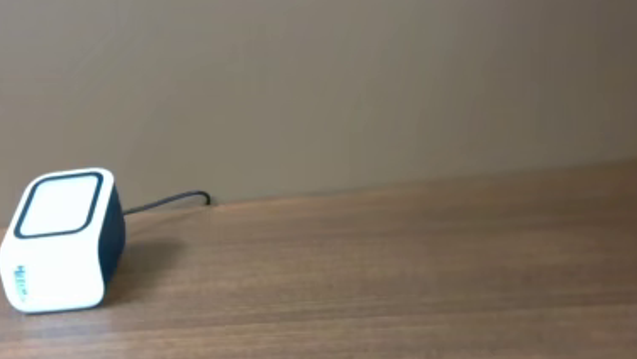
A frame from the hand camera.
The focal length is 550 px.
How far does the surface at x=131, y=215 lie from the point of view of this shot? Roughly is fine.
Somewhere near 62 cm.

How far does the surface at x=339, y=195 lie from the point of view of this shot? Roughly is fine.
Somewhere near 62 cm.

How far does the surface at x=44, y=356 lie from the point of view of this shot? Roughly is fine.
Somewhere near 40 cm.

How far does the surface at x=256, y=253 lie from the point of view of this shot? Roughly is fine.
Somewhere near 52 cm.

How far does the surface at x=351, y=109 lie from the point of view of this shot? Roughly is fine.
Somewhere near 60 cm.

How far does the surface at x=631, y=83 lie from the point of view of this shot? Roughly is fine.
Somewhere near 60 cm.

